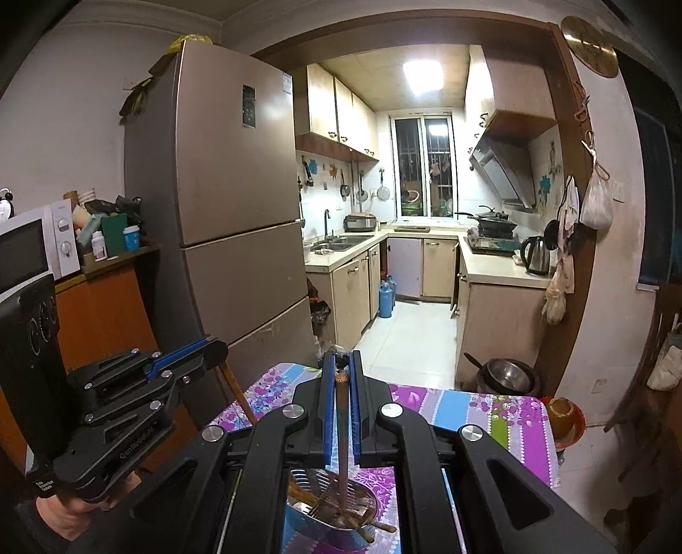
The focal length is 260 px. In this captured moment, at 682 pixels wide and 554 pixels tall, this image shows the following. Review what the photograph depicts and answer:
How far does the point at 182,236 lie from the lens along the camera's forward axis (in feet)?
2.05

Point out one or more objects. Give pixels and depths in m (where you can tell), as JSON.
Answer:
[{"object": "metal pot", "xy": [507, 377], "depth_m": 1.183}, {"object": "bowl", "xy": [580, 425]}, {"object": "brown wooden chopstick", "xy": [342, 448]}, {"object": "microwave", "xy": [30, 247]}, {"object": "metal holder", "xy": [333, 512]}, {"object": "tall fridge", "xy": [239, 205], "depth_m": 0.780}]

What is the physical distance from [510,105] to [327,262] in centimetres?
142.2

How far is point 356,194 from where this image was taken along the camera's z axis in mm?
3127

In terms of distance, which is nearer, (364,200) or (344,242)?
(344,242)

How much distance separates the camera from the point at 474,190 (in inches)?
102.90

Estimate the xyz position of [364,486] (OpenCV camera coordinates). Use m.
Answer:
(0.030, 0.240, 0.256)

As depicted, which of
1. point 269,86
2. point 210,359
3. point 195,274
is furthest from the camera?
point 269,86

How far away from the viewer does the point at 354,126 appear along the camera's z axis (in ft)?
6.93

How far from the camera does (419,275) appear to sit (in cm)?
279.8

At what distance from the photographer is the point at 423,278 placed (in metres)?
2.79

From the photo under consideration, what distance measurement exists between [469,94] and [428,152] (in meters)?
1.18

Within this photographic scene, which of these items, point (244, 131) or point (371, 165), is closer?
point (244, 131)

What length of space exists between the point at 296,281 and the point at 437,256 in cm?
195.9

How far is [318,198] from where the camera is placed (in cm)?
242.1

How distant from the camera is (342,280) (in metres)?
1.73

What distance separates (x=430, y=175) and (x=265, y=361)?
2929mm

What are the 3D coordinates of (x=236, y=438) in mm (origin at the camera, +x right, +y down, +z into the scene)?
(-34, 48, 72)
